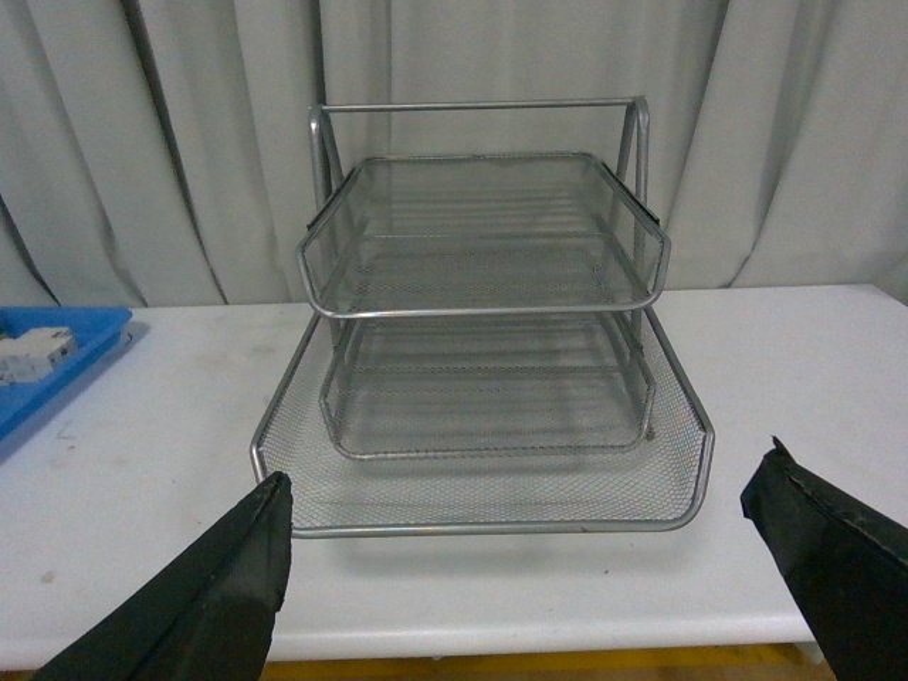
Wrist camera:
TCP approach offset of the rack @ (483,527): 142 millimetres
